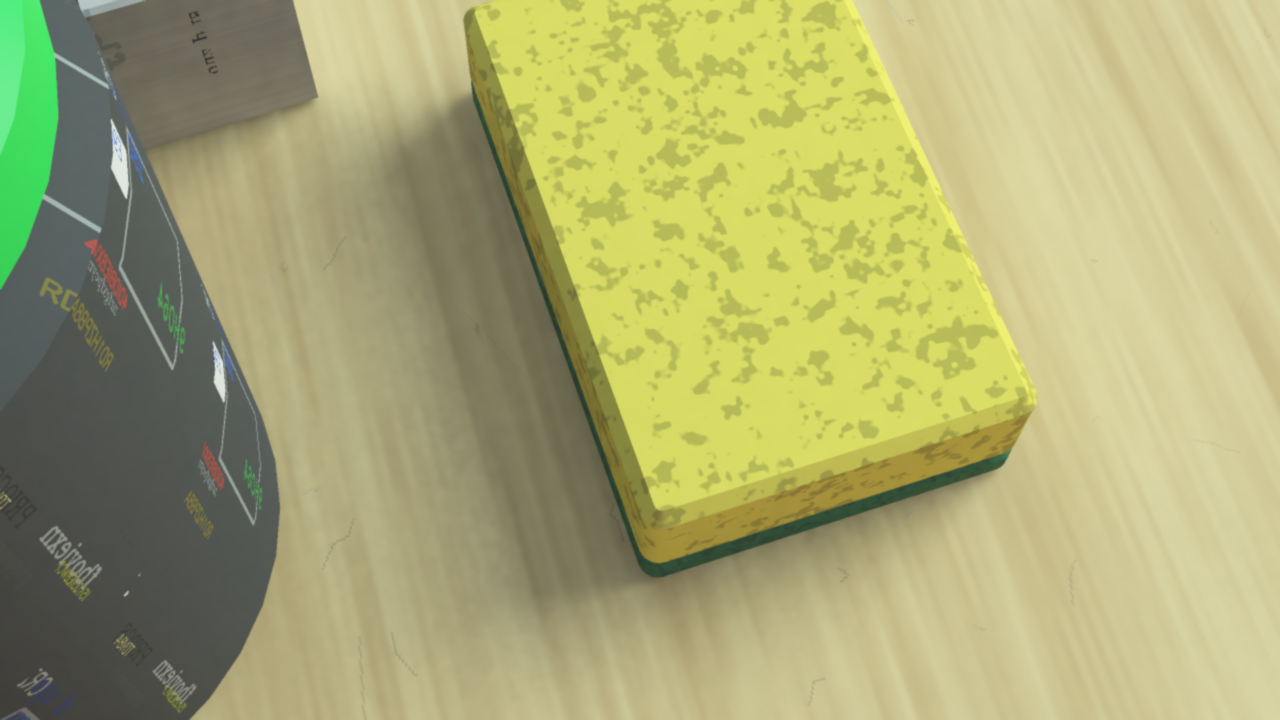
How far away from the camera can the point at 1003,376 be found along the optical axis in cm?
26.5

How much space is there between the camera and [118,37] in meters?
0.28

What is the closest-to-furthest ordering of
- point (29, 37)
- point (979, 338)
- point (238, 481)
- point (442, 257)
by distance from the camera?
point (29, 37), point (238, 481), point (979, 338), point (442, 257)

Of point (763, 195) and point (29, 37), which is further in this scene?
point (763, 195)

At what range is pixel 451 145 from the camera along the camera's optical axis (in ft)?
1.01

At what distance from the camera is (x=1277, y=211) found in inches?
12.03

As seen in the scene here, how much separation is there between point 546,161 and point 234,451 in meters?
0.07

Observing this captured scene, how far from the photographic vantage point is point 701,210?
0.28 meters

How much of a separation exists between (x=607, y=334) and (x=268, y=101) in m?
0.08

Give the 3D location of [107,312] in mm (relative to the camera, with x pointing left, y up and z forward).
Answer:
(54, 5, 184)

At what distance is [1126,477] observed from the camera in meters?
0.28

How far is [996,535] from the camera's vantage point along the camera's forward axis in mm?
281

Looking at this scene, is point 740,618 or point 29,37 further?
point 740,618

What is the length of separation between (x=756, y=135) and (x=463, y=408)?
0.206 feet

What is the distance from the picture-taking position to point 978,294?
0.887 feet

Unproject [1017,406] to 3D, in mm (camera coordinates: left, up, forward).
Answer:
(-54, -7, 264)
